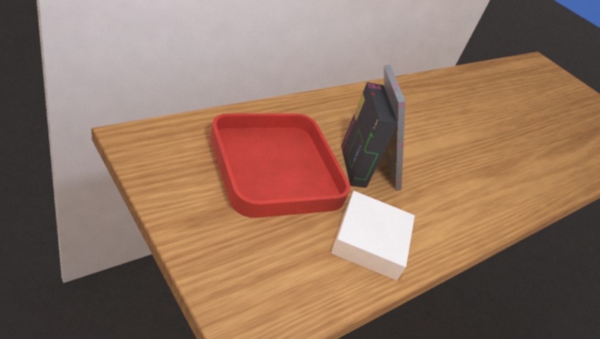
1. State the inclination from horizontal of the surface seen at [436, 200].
~0°
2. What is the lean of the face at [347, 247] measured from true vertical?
~1°
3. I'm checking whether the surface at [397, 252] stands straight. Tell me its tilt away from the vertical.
~90°
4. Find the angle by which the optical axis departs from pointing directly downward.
~50°
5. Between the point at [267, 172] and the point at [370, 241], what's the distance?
~22.5 cm
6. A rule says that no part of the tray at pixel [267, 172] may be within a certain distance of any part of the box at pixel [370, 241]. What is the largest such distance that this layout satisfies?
~0.6 cm
